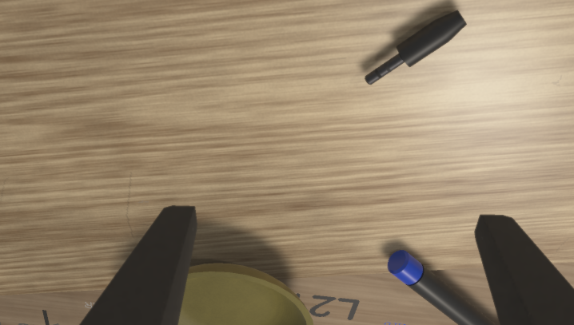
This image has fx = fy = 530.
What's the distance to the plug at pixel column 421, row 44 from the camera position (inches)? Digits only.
6.3

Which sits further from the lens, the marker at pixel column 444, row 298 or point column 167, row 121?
marker at pixel column 444, row 298

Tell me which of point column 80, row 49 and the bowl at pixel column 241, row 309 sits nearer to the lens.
point column 80, row 49

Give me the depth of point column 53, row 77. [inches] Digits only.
7.0

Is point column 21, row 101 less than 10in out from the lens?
yes

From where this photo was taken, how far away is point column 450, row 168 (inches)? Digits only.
7.9

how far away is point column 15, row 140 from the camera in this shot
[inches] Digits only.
7.7

